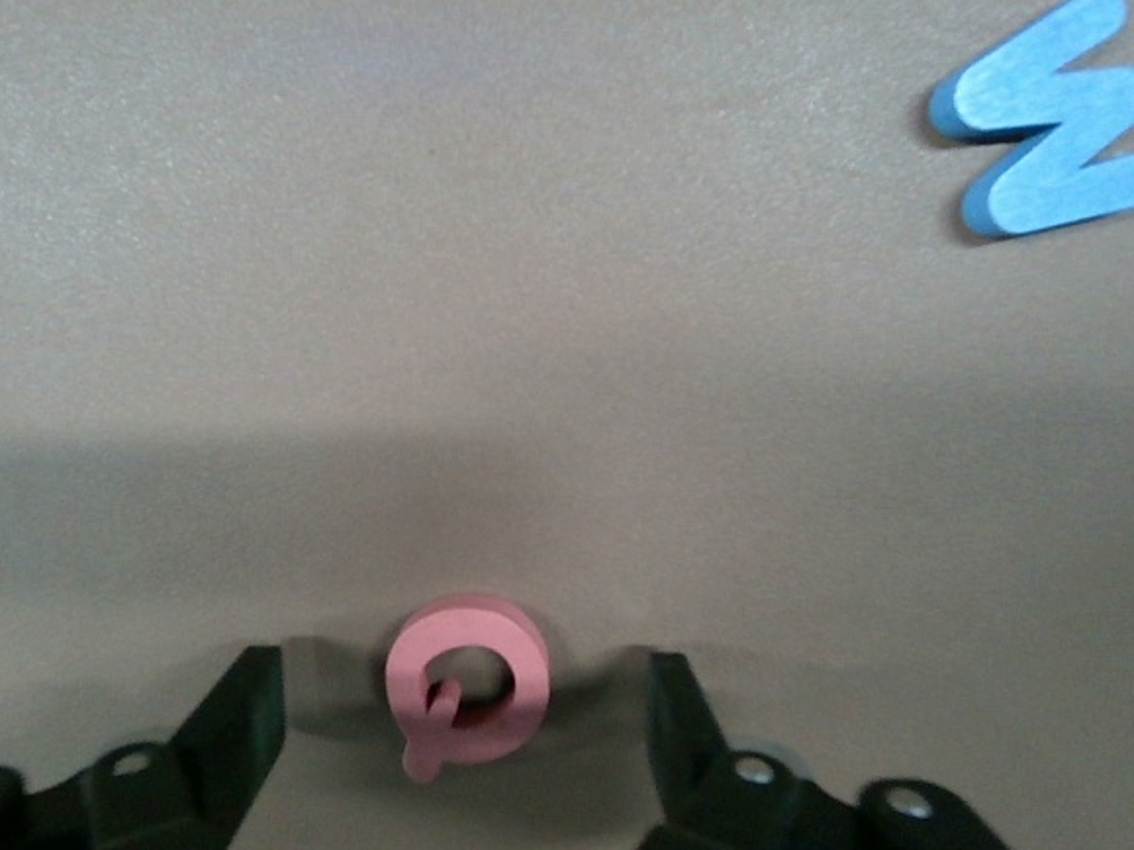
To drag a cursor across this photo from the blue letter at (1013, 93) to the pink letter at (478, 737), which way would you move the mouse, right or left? Left.
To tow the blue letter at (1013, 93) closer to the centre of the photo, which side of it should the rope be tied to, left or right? Left.
